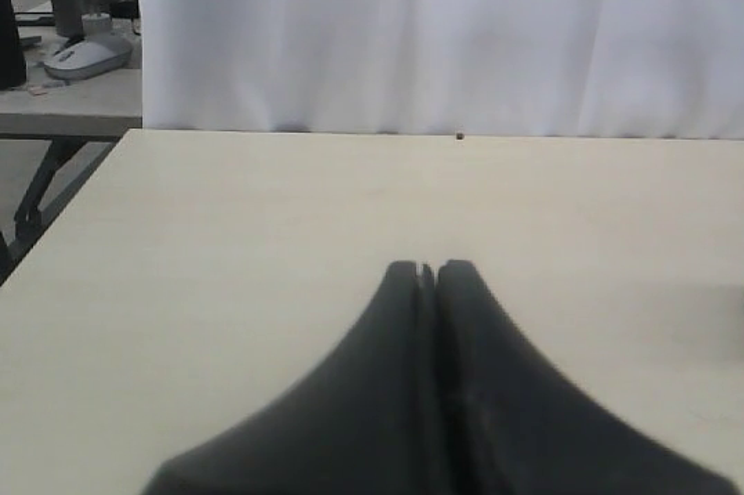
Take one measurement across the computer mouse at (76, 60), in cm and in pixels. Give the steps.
Physical size ≈ 11.4 cm
Endpoints: (46, 71), (130, 43)
Apparent size = √((130 - 46)² + (71 - 43)²) = 89 px
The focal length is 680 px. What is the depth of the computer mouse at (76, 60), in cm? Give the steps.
Depth = focal length × physical size / apparent size = 680 × 11.4 / 89 = 87.1 cm
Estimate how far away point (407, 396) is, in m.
0.072
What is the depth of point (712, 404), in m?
0.384
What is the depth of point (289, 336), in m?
0.415
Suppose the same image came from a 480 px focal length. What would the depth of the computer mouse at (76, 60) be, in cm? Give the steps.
Depth = focal length × physical size / apparent size = 480 × 11.4 / 89 = 61.5 cm
